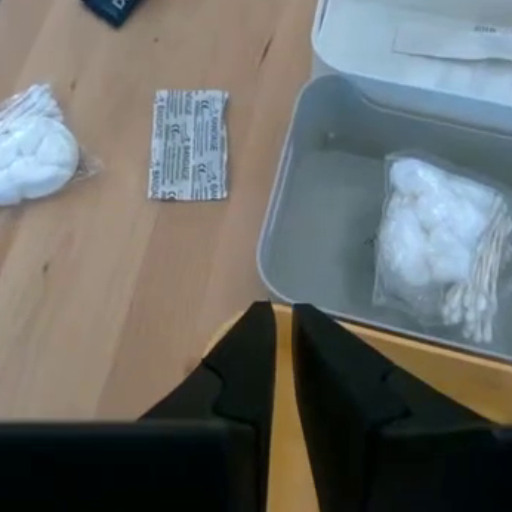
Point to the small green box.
I can't tell, because I don't see any small green box.

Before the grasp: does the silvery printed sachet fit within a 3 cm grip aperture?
No

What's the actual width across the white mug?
No white mug in view, so I can't say.

